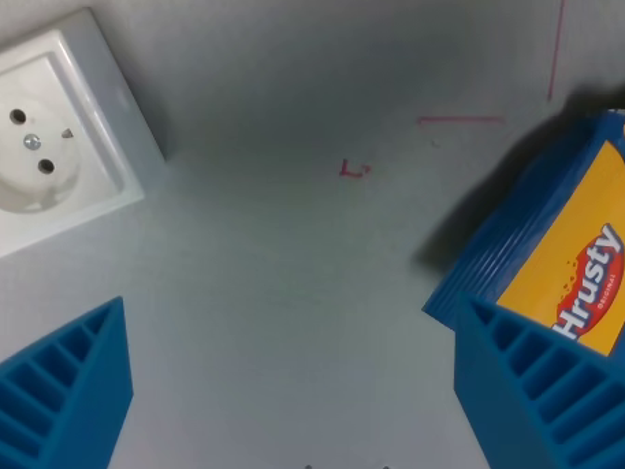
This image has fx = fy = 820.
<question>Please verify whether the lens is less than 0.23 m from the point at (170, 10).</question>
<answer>no</answer>
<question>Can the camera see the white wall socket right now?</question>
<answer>yes</answer>
